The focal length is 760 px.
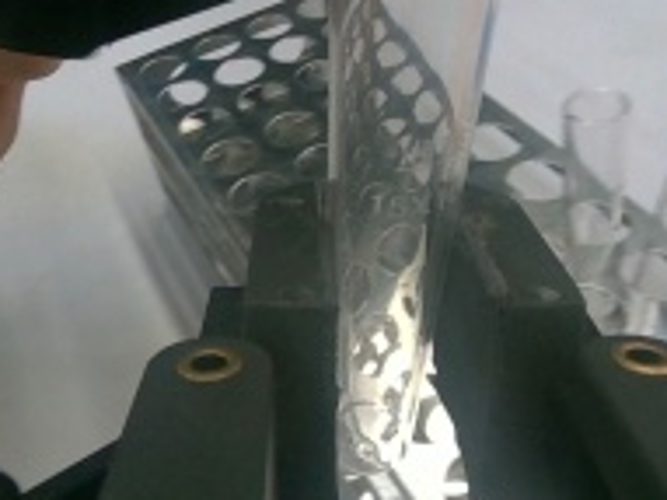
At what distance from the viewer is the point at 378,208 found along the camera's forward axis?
82 millimetres

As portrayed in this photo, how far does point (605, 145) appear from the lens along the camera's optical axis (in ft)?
0.594

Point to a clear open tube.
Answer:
(399, 134)

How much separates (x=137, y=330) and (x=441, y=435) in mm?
166

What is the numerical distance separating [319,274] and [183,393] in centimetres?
2.1

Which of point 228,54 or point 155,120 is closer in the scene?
point 155,120

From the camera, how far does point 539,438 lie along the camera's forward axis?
8.4 centimetres

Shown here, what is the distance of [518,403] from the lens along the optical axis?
8.2 cm

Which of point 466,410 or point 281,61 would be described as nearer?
point 466,410

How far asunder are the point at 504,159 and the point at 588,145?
0.049m

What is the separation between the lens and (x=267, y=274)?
0.275ft

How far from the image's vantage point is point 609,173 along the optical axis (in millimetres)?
188

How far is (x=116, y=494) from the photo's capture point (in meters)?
0.057

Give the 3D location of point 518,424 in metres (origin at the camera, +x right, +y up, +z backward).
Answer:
(0.020, -0.019, -0.083)

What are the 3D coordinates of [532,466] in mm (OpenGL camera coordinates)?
(23, -25, -86)

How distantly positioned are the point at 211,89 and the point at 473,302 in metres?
0.213

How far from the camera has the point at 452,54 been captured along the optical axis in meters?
0.068

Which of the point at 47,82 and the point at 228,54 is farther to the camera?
the point at 47,82
